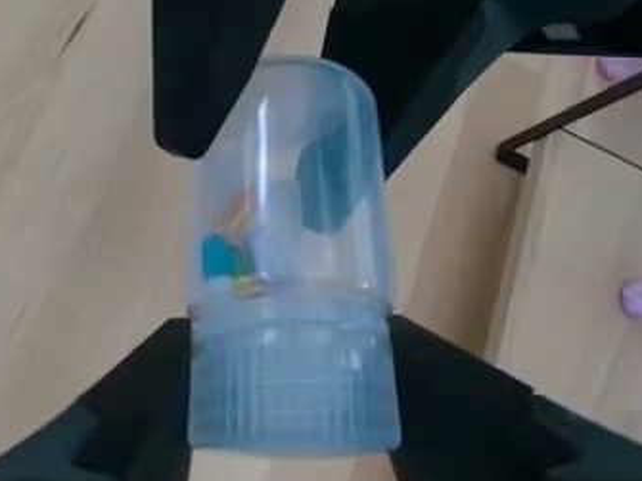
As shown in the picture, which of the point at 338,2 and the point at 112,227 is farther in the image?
the point at 112,227

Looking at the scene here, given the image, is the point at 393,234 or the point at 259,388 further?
the point at 393,234

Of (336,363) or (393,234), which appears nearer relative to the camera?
(336,363)

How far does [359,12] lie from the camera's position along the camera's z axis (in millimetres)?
141

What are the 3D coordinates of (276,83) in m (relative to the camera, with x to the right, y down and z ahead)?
(-0.008, -0.026, 0.102)

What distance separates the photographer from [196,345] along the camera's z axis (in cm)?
9.2

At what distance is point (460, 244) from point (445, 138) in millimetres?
69

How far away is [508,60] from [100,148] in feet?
0.94

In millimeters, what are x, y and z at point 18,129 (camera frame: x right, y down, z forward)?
(-162, -60, 309)

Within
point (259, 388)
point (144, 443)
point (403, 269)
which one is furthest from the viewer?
point (403, 269)

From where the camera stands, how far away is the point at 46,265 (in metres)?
0.30

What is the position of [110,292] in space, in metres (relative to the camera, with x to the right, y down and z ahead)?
(-0.111, 0.027, 0.313)

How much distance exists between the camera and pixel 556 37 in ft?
0.59

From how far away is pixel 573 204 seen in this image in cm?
38.6

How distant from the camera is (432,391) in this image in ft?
0.28

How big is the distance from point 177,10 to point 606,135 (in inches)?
17.12

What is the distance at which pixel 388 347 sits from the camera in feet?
0.32

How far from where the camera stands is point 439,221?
1.318 ft

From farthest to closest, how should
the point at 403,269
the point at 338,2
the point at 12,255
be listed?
the point at 403,269
the point at 12,255
the point at 338,2

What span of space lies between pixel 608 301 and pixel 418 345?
12.64 inches

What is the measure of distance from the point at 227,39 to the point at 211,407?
0.05 meters

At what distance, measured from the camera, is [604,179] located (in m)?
0.40
